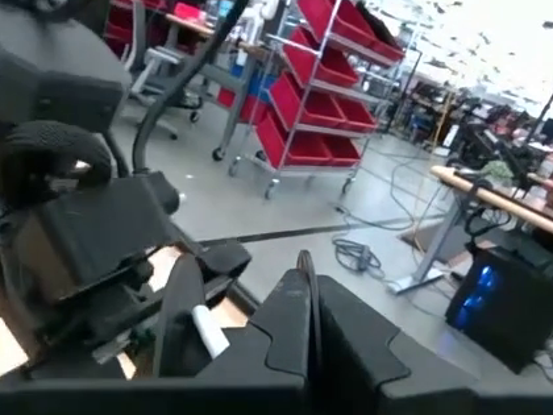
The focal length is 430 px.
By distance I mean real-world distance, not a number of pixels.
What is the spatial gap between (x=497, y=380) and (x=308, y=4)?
8.474 feet

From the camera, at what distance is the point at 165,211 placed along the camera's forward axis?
18.0 cm

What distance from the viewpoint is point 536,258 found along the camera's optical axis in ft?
7.175

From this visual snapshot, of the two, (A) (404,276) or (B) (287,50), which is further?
(B) (287,50)

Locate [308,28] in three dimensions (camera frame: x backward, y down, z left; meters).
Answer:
(-3.023, -1.262, -0.225)

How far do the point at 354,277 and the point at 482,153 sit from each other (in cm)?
103.8

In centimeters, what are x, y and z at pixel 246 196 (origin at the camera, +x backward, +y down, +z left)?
(-313.7, -7.6, 22.0)

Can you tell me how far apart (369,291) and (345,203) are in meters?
1.474

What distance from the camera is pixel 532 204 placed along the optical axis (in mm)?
2161

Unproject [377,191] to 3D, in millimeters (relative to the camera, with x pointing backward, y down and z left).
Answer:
(-4450, -162, -1045)

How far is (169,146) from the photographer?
3.574 m

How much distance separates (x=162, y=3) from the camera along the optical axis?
402.3 centimetres

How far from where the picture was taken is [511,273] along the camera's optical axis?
86.01 inches

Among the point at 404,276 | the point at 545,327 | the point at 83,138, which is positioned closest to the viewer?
the point at 83,138

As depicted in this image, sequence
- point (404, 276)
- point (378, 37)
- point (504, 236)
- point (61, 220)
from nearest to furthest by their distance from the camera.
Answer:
1. point (61, 220)
2. point (504, 236)
3. point (404, 276)
4. point (378, 37)

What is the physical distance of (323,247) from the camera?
9.142 feet

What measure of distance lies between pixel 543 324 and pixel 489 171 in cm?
81.2

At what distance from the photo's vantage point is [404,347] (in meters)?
0.067

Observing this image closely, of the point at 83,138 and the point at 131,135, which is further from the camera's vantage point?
the point at 131,135

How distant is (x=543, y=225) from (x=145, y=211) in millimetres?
2224

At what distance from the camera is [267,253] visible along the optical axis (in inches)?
96.29

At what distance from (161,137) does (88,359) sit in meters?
3.715

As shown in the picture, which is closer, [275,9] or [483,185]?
[483,185]
